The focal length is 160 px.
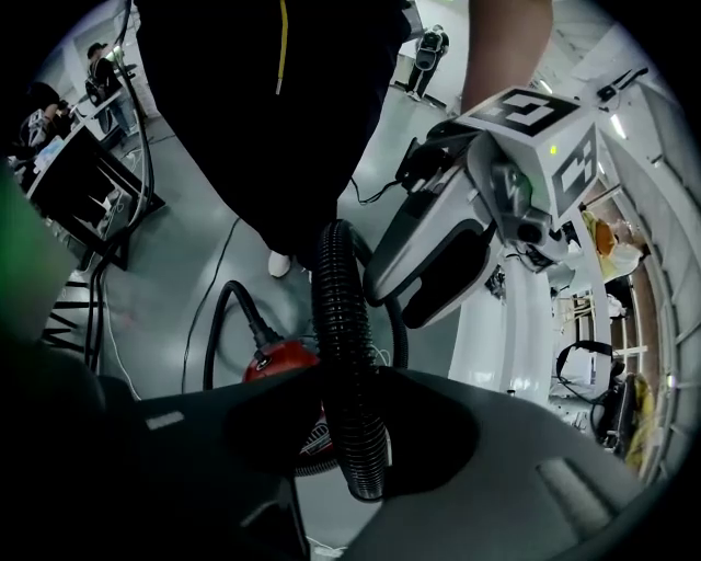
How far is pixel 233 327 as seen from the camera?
2.143 ft

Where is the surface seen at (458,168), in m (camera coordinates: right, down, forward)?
(0.060, -0.065, 0.071)

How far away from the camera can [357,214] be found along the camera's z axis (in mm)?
913

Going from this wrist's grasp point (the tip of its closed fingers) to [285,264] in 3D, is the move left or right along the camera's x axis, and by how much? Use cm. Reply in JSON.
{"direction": "left", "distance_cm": 30.2}

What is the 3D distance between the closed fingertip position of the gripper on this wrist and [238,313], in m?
0.764

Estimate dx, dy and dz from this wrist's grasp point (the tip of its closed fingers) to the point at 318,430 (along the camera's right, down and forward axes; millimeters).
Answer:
(-51, 203, 129)

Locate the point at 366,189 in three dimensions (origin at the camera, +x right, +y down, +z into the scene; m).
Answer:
(0.100, -0.618, 0.979)

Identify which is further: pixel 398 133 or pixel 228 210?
pixel 398 133

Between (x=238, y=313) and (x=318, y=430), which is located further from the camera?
(x=238, y=313)

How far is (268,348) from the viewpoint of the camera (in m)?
0.365

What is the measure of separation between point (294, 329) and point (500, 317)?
1579mm

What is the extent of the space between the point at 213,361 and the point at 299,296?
50.8cm

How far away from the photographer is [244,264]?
2.403 feet

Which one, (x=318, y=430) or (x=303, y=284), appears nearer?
(x=318, y=430)

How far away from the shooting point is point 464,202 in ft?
0.265

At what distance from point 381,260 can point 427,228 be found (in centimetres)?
3.3

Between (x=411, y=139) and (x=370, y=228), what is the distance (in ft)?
4.642

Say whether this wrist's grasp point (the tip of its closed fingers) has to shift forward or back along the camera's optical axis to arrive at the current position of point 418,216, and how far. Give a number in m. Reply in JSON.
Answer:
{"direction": "back", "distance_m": 0.020}

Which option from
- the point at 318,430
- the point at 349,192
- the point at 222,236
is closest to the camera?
the point at 318,430

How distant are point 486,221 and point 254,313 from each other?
53.9 cm

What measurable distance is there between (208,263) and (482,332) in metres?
1.810

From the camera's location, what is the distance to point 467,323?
3.340 ft

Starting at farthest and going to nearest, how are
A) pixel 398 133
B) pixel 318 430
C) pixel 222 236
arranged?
pixel 398 133 → pixel 222 236 → pixel 318 430

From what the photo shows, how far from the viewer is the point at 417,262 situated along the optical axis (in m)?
0.096

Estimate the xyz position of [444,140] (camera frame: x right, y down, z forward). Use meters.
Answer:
(0.060, -0.093, 0.079)

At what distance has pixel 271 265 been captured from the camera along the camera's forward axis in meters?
0.731

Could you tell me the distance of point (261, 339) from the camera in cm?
42.2
